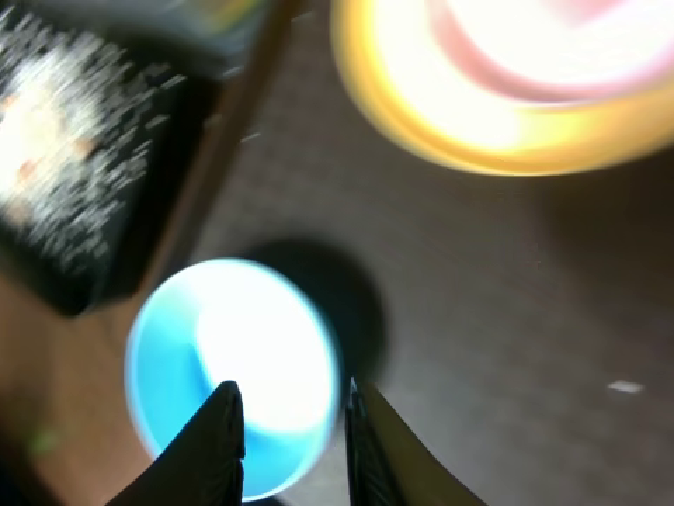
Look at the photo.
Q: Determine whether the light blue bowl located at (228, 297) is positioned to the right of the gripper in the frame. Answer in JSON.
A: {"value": false}
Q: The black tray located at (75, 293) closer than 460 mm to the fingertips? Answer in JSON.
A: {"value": true}
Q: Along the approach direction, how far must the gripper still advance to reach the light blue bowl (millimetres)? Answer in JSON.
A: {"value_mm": 165}
